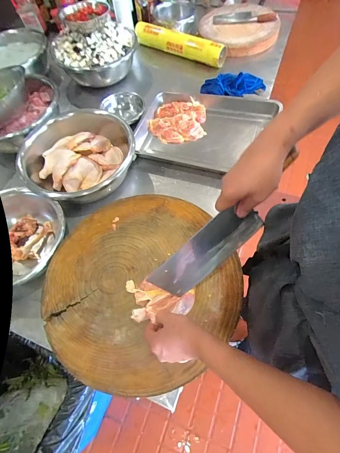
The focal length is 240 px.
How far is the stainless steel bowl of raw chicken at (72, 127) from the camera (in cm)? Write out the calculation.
Endpoints: (16, 157), (135, 157)
Real size ≈ 39.2 cm
Apparent size = 135 − 16 = 119 px
Depth = focal length × real size ÷ apparent size = 240 × 39.2 ÷ 119 = 79.1 cm
